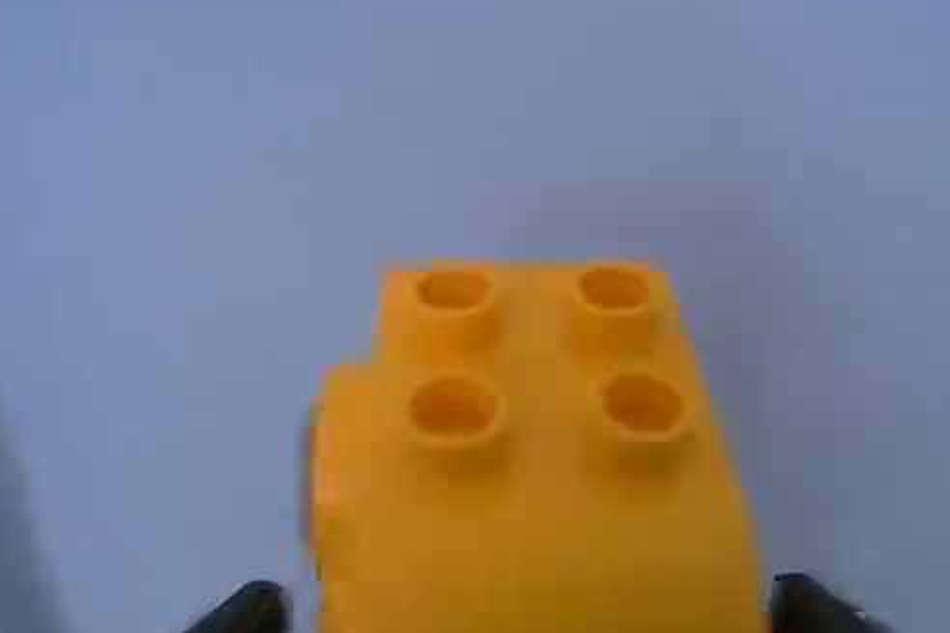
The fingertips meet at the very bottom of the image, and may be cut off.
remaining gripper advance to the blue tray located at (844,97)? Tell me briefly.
11.0 centimeters forward.
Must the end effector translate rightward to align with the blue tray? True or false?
True
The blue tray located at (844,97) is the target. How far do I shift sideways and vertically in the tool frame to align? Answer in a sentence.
It's 7.1 centimeters right and 4.8 centimeters up.
